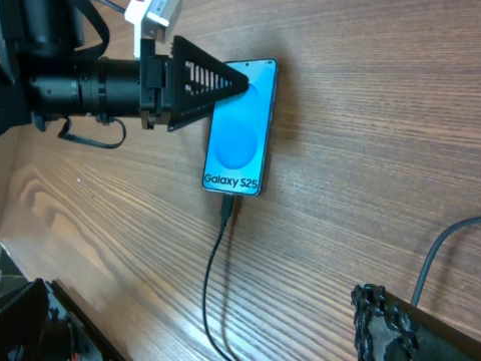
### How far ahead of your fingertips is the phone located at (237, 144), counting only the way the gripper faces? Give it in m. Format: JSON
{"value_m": 0.265}

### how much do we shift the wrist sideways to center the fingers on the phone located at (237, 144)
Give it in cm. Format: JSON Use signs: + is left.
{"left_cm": -3.7}

